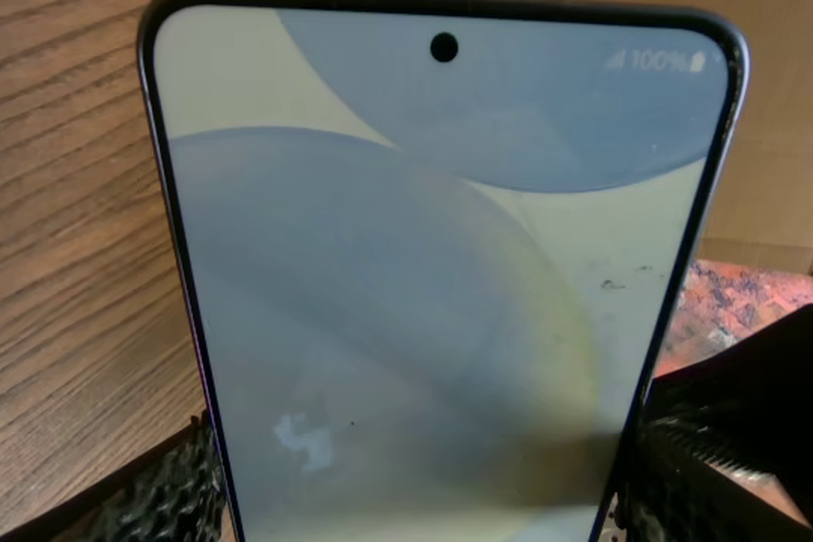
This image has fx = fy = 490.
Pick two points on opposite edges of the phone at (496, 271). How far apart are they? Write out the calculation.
Physical size ≈ 7.4 cm
Edges: (181, 271), (684, 271)
Size in pixels = 684 - 181 = 503 px
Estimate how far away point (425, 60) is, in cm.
6.0
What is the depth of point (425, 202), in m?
0.07
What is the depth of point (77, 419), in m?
0.19
